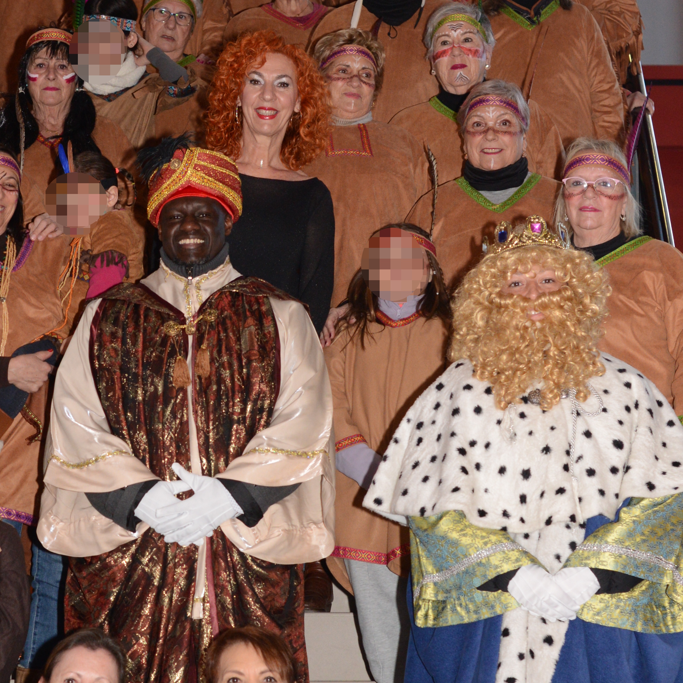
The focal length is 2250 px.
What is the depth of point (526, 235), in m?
4.62
